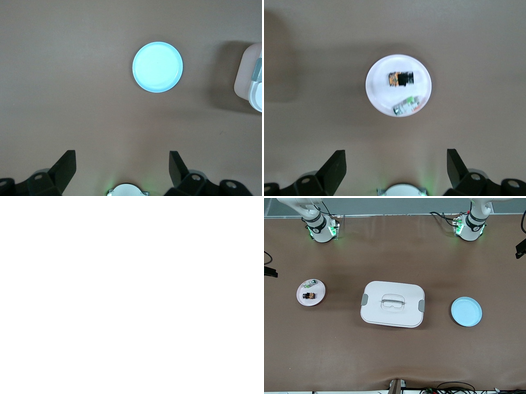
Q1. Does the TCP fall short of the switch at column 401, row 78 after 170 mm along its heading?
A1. Yes.

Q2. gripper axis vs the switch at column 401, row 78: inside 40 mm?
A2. No.

